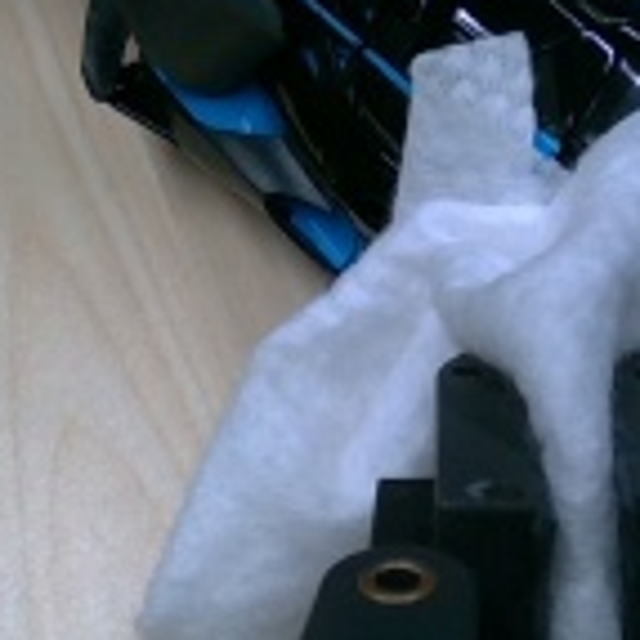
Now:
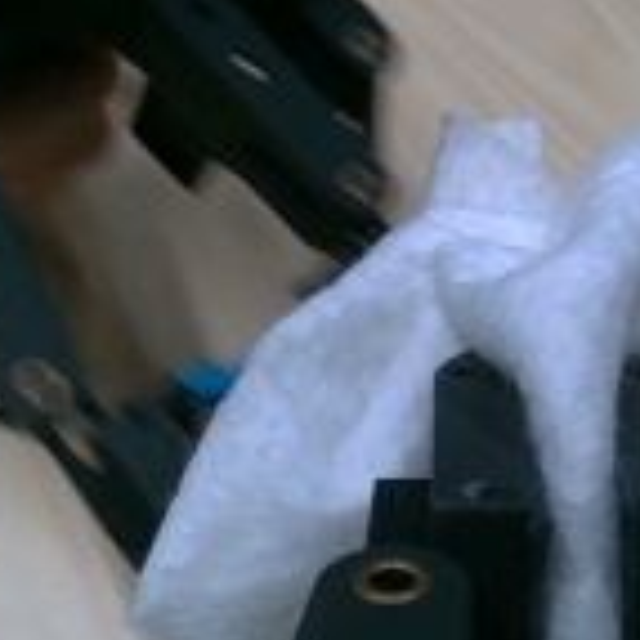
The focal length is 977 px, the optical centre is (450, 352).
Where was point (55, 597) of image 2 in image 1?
[33, 163]
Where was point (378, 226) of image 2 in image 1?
moved
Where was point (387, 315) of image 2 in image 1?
moved
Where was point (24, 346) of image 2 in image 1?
moved
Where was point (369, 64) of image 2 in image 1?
moved
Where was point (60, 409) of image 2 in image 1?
moved
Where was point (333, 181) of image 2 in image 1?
moved
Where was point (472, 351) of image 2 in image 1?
moved
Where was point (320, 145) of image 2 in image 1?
moved
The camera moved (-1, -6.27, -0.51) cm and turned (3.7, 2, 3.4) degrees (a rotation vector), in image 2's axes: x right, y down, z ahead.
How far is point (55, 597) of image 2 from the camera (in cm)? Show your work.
In image 1: (33, 163)
Lens distortion: small
Corrected for the turn = (33, 163) rotated by (-3.7, -2, -3.4) degrees = (-12, 251)
Shift in y = 251 - 597 = -346 px
Pixels from centre = 251 - 352 = -101 px
Depth = (focal length * move down - pixels from centre * move ahead) / shift = (977 * (-6.27) - (-101) * (-0.51)) / (-346) = (-6125.79 - 51.51) / (-346) = -6177.3 / (-346) = 17.9 cm
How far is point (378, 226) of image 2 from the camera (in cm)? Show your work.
In image 1: it moved, so can't triangulate
Estimated depth ~ 14.7 cm
